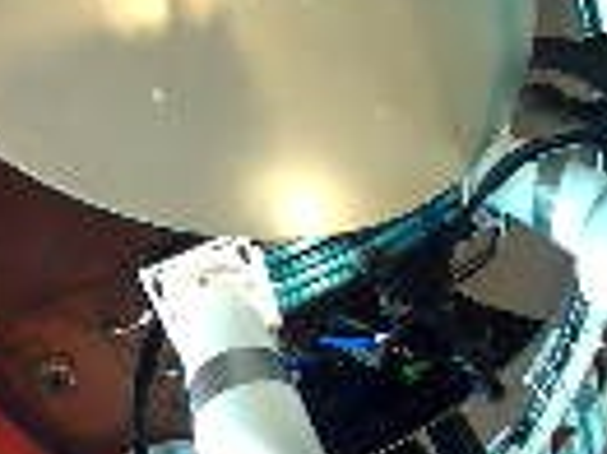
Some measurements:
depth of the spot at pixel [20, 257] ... 83.5 cm
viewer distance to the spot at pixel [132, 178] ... 26.1 cm
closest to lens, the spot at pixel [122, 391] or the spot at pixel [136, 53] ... The spot at pixel [136, 53]
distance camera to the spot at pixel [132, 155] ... 25.4 cm
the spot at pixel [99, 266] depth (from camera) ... 97.2 cm
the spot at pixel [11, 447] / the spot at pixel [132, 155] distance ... 165.9 cm
